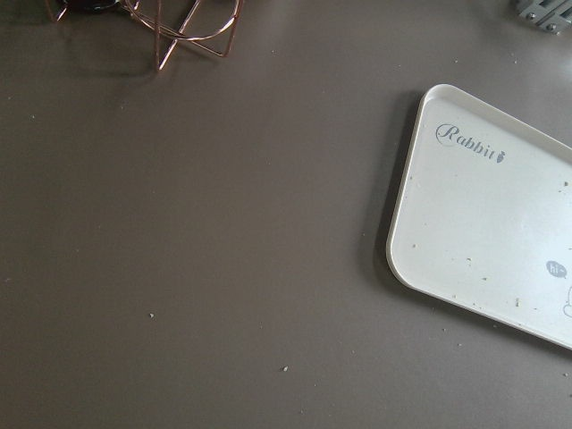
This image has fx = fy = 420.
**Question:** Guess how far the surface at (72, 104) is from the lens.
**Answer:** The depth is 0.326 m.

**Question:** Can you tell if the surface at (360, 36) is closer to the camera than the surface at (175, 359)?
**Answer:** No.

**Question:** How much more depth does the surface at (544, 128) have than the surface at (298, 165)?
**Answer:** Something like 0.106 m.

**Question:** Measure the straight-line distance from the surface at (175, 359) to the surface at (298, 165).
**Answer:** Somewhere around 0.189 m.

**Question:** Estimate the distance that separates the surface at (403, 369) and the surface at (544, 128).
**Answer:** It's about 0.329 m.

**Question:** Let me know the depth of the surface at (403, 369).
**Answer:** The camera is 0.362 m from the surface at (403, 369).

